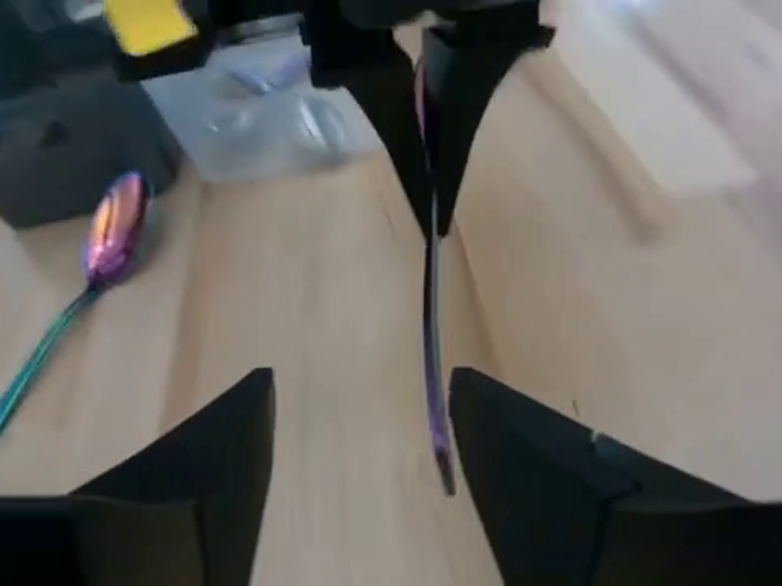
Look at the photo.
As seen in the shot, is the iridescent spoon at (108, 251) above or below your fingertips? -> above
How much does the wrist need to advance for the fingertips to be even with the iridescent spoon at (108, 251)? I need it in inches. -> approximately 6.8 in
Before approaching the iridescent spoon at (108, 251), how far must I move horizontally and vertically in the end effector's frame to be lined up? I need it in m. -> left: 0.124 m; down: 0.020 m
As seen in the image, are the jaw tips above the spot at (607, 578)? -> yes
